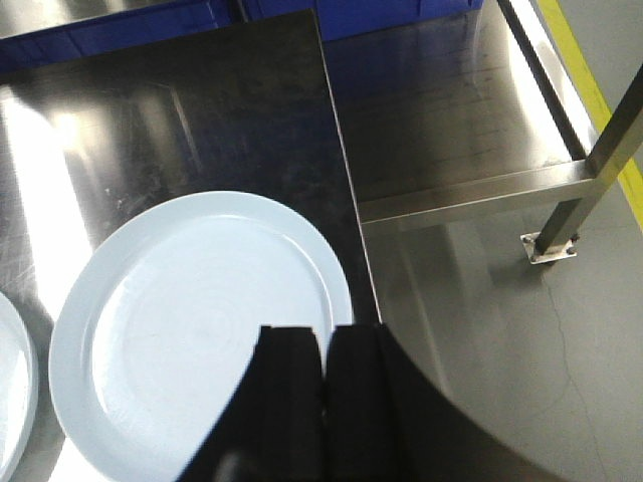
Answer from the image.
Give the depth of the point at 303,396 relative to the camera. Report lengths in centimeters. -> Estimated at 8.8cm.
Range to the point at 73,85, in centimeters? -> 43.8cm or so.
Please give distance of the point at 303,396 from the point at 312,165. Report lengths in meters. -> Best guess: 0.286m.
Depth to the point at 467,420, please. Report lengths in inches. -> About 3.2in from the camera.
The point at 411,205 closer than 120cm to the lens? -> yes
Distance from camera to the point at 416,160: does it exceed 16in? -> yes
